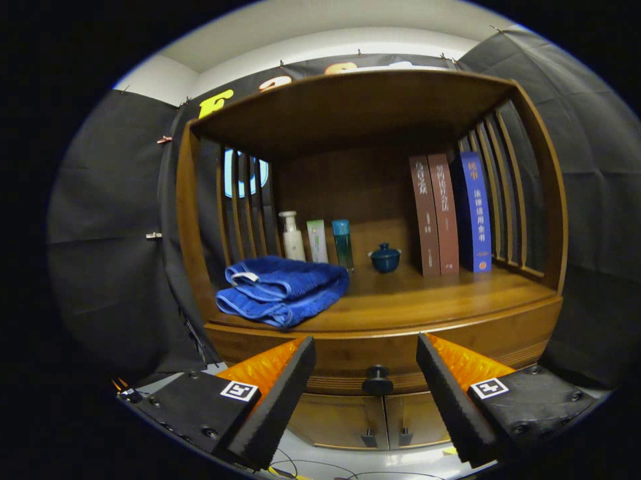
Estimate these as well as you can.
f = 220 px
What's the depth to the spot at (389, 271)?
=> 44.3cm.
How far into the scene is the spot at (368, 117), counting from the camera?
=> 35.6cm.
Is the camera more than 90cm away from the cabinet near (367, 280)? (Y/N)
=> N.
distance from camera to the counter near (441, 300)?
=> 25.9cm.
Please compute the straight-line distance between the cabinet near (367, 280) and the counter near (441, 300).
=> 17.2cm.
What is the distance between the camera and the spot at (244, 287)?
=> 32.6cm.
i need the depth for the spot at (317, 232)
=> 50.1cm.
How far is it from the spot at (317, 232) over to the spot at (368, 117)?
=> 30.5cm.
